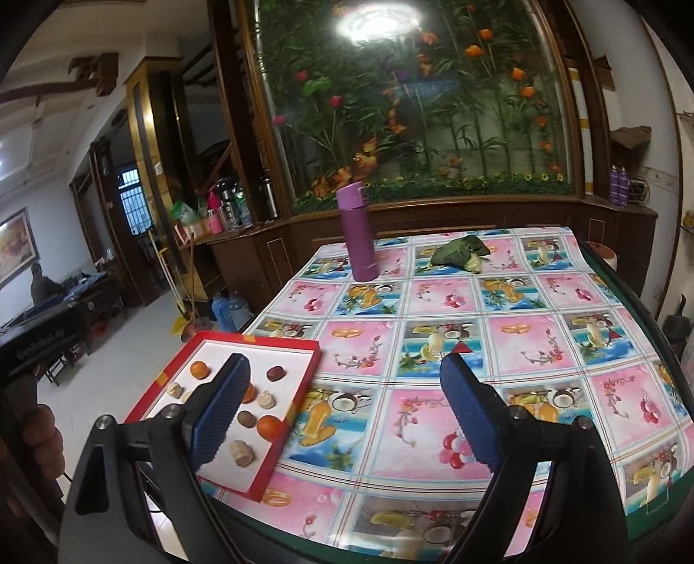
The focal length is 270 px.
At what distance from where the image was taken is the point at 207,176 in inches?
81.53

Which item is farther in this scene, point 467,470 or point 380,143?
point 380,143

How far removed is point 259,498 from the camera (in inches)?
8.32

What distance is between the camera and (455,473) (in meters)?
0.206

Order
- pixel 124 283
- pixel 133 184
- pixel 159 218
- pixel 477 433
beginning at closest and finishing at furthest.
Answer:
pixel 477 433, pixel 159 218, pixel 124 283, pixel 133 184

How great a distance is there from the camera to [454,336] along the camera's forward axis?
0.395 meters

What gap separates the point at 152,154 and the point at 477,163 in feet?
7.909

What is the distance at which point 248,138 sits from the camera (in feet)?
5.154

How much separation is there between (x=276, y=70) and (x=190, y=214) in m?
1.248

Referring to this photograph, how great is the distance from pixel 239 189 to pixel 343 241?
89.3 cm

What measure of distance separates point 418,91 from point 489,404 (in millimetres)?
1522

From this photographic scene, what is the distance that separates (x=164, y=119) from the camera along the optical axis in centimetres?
155.6

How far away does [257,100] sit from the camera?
1.296 meters

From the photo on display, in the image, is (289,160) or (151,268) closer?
(289,160)

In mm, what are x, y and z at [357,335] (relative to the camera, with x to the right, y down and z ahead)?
(24, 84, 457)

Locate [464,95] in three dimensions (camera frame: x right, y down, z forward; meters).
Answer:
(0.643, -1.012, 1.043)

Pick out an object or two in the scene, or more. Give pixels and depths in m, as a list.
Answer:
- purple flask [357,232]: 0.578 m
- fruit-print tablecloth [498,347]: 0.346 m

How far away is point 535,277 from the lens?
1.562ft
